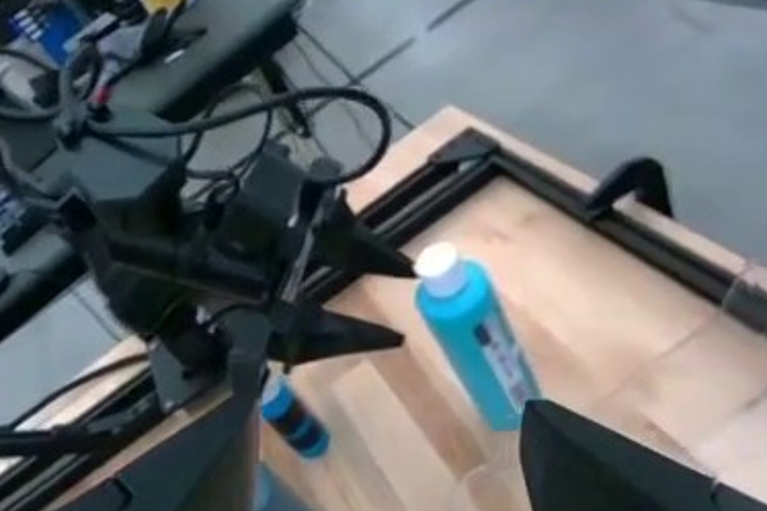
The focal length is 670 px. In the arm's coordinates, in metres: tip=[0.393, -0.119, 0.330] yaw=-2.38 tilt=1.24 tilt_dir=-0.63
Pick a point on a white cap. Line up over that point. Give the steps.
White cap: pixel (439, 267)
Where the gripper would land: below the picture
Gap right in the picture ≈ -0.028 m
Gap up in the picture ≈ 0.256 m
Picture right, in the arm's axes = (cos(yaw), sin(yaw)) = (cos(-2.38), sin(-2.38)) = (-0.724, -0.690)
Picture up, in the arm's axes = (-sin(yaw), cos(yaw)) = (0.690, -0.724)
Move = gap right · picture right + gap up · picture up = -0.028 · (-0.724, -0.690) + 0.256 · (0.690, -0.724) = (0.197, -0.166) m
New position = tip + move = (0.393, -0.119) + (0.197, -0.166) = (0.590, -0.285) m
Length of the move = √(0.197² + (-0.166)²) = 0.258 m
Lined up before the move (within 0.02 m)? 0.258 ≥ 0.02, so no
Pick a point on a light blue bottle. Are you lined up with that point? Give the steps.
Light blue bottle: pixel (458, 304)
Where the gripper would land: below the picture
Gap right in the picture ≈ -0.026 m
Gap up in the picture ≈ 0.244 m
Picture right, in the arm's axes = (cos(yaw), sin(yaw)) = (cos(-2.38), sin(-2.38)) = (-0.724, -0.690)
Picture up, in the arm's axes = (-sin(yaw), cos(yaw)) = (0.690, -0.724)
Move = gap right · picture right + gap up · picture up = -0.026 · (-0.724, -0.690) + 0.244 · (0.690, -0.724) = (0.187, -0.159) m
New position = tip + move = (0.393, -0.119) + (0.187, -0.159) = (0.580, -0.278) m
Length of the move = √(0.187² + (-0.159)²) = 0.245 m
Lined up (within 0.02 m)? 0.245 ≥ 0.02, so no
